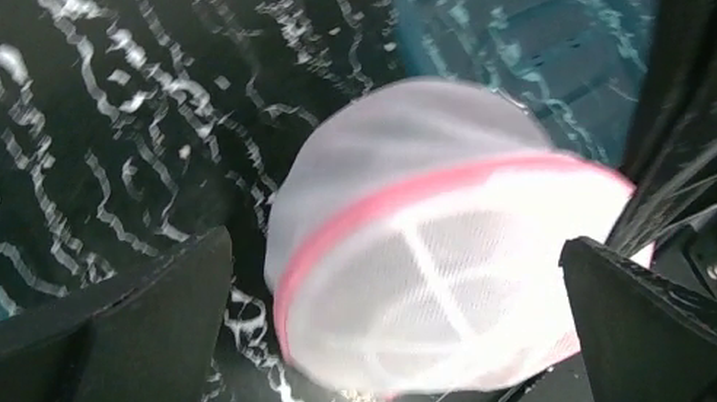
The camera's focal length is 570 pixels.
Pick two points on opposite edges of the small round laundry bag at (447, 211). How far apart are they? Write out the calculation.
Actual span ≈ 14.2 cm
Opposite edges: (384, 395), (489, 90)
Span in pixels = √((489 - 384)² + (395 - 90)²) = 323 px
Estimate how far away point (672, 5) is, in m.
0.18
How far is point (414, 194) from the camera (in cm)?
19.5
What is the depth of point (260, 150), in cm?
41.9
